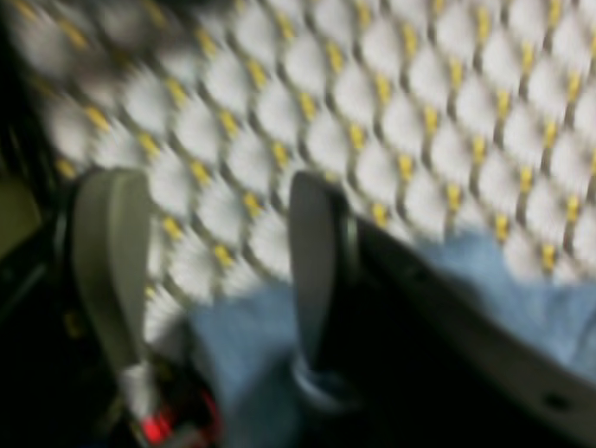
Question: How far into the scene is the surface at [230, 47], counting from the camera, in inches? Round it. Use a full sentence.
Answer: Looking through the camera, the surface at [230, 47] is about 8 in away.

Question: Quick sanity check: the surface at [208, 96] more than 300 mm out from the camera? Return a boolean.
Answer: false

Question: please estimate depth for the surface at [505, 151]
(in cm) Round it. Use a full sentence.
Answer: The depth of the surface at [505, 151] is 25 cm.

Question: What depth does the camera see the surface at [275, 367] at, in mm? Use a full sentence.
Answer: Along the camera's viewing axis, the surface at [275, 367] is 181 mm out.

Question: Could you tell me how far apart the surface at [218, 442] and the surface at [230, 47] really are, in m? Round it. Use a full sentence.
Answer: The direct distance between the surface at [218, 442] and the surface at [230, 47] works out to 0.17 m.

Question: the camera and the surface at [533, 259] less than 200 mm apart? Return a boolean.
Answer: false

